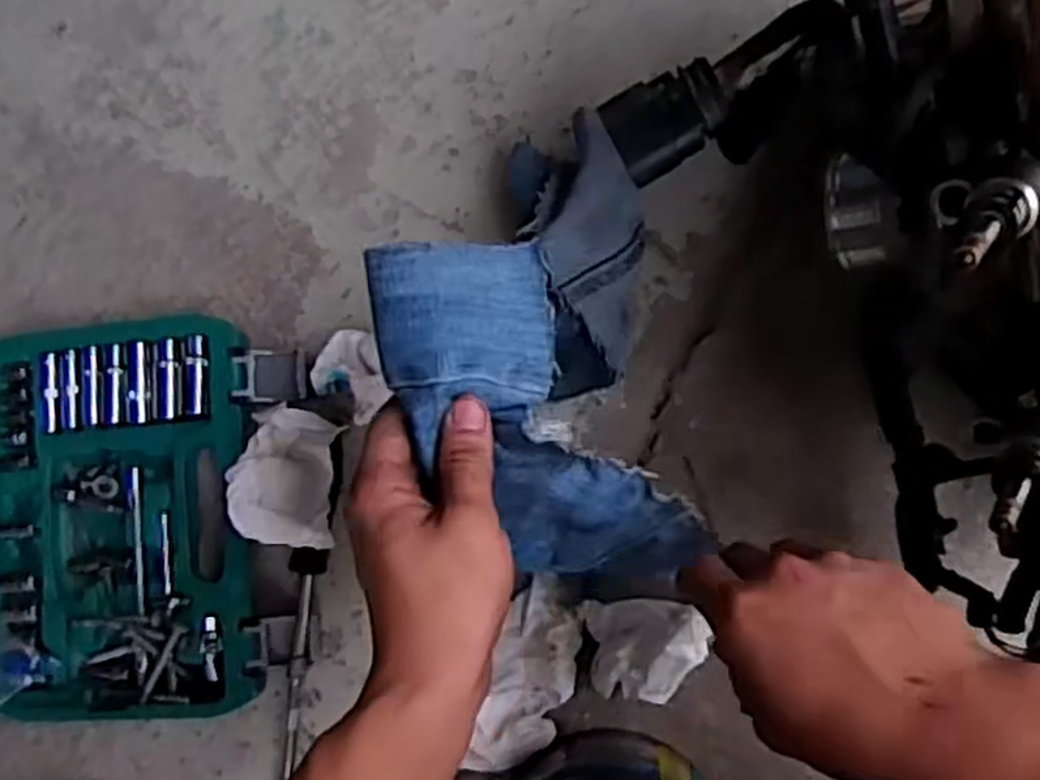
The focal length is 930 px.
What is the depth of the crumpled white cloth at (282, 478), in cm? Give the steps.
Edge pixels: (282, 406), (282, 547)
Real size ~ 8.2 cm
Size in the image = 547 - 406 = 141 px
Depth = focal length * real size / size in the image = 930 * 8.2 / 141 = 54.1 cm
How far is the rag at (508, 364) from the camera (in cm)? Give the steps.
Edge pixels: (406, 244), (614, 584)
Real size ~ 17.6 cm
Size in the image = sqrt((614 - 406)**2 + (584 - 244)**2) = 399 px
Depth = focal length * real size / size in the image = 930 * 17.6 / 399 = 41.0 cm
